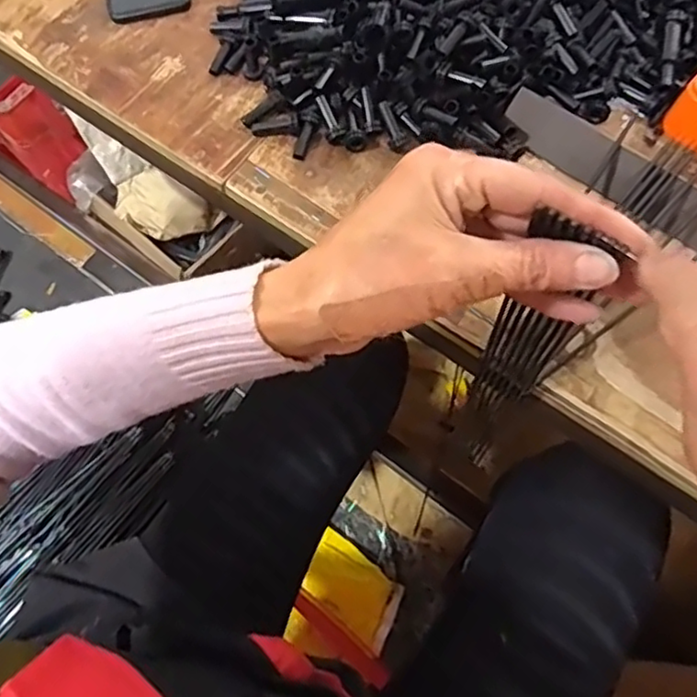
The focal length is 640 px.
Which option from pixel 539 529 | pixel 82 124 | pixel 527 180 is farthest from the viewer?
pixel 82 124

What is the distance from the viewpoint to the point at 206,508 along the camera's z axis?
514 mm

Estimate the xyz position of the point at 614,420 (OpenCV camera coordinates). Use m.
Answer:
(0.168, 0.042, 0.444)

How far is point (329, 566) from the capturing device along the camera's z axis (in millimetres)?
1082

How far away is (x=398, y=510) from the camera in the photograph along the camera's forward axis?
3.636ft

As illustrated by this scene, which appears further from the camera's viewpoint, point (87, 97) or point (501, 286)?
point (87, 97)

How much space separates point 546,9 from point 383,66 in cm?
13.6

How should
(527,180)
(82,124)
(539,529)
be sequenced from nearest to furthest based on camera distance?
(527,180)
(539,529)
(82,124)

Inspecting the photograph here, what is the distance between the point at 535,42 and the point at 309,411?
0.340 m

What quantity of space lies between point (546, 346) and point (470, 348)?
4.9 cm

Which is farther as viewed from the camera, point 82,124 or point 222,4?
point 82,124

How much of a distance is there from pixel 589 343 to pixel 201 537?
313 millimetres

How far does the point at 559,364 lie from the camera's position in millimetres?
454

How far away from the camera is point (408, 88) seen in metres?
0.491

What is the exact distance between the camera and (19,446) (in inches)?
13.16

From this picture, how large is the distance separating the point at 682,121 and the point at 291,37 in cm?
31.5

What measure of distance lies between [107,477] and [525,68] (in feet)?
2.752

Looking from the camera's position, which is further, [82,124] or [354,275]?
[82,124]

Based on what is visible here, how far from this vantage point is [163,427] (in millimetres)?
1021

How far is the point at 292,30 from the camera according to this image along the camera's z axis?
0.498 meters

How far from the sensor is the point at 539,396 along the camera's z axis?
0.456 meters

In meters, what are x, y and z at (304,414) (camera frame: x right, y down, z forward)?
(-0.037, 0.050, 0.527)

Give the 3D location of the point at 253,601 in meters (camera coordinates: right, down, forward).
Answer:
(-0.073, 0.185, 0.513)
